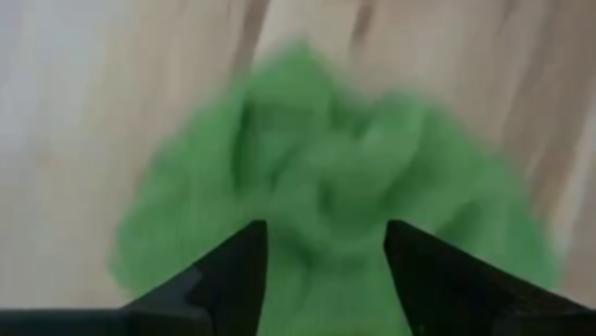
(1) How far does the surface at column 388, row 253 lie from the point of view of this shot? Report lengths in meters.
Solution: 0.106 m
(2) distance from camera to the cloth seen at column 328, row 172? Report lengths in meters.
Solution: 0.176 m
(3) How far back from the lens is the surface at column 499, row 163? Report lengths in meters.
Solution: 0.174 m
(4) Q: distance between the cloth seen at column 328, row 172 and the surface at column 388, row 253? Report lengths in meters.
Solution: 0.075 m
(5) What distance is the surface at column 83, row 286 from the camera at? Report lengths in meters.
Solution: 0.183 m
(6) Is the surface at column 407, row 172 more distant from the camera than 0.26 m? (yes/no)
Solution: No
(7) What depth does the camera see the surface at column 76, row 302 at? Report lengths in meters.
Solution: 0.183 m
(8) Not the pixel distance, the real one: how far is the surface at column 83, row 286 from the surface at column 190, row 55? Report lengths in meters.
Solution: 0.134 m
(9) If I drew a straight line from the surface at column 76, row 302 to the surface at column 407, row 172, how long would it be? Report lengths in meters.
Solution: 0.186 m
